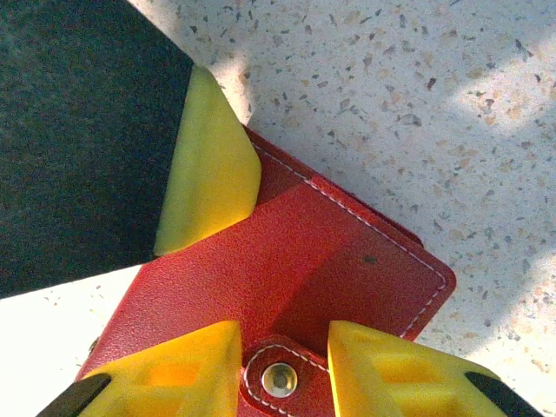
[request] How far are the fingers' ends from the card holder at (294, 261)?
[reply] About 0.8 in
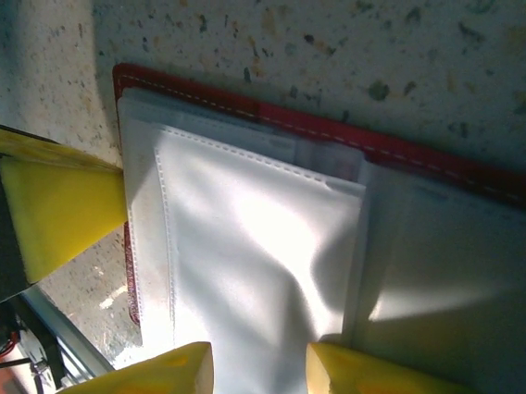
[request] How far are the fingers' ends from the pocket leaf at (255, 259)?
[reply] About 1.0 in
